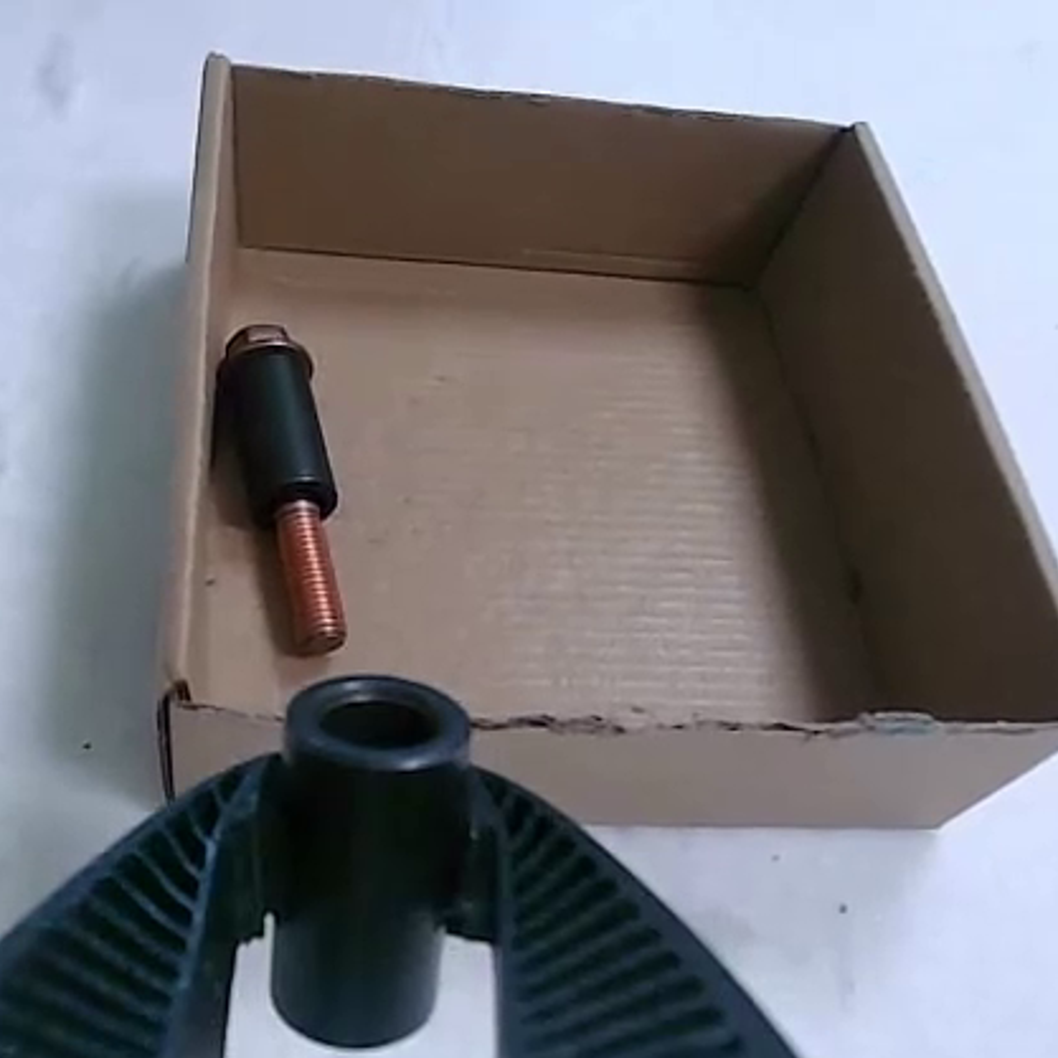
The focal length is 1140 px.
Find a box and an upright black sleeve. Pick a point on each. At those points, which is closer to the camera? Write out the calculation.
Box: pixel (643, 759), depth ≈ 19.6 cm
Upright black sleeve: pixel (371, 876), depth ≈ 12.5 cm
Comparison: 12.5 < 19.6
Closer: upright black sleeve
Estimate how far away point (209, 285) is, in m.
0.232
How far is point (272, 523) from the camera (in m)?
0.245
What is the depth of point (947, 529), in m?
0.237
